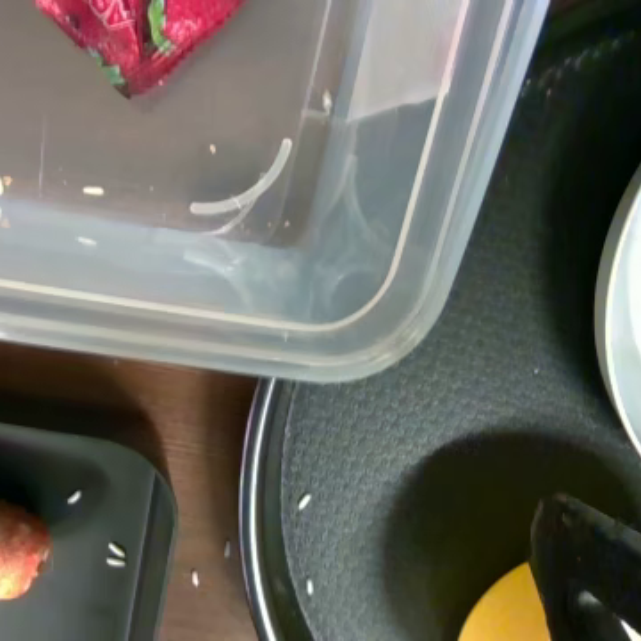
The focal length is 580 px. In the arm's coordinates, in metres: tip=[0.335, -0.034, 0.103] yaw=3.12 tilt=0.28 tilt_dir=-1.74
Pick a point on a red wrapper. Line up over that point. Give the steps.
Red wrapper: at (139, 34)
Spot straight below the gripper: (238, 361)
Error right in the image ≈ -0.029 m
Error up in the image ≈ 0.101 m
Image right, in the arm's axes = (cos(yaw), sin(yaw)) = (cos(3.12), sin(3.12)) = (-1.000, 0.022)
Image up, in the arm's axes = (-sin(yaw), cos(yaw)) = (-0.022, -1.000)
Move = error right × image right + error up × image up = -0.029 × (-1.000, 0.022) + 0.101 × (-0.022, -1.000) = (0.027, -0.102) m
Goal = tip + move = (0.335, -0.034) + (0.027, -0.102) = (0.362, -0.136) m
Distance to move = √(0.027² + (-0.102)²) = 0.106 m
Lined up to begin with (within 0.02 m)? 0.106 ≥ 0.02, so no
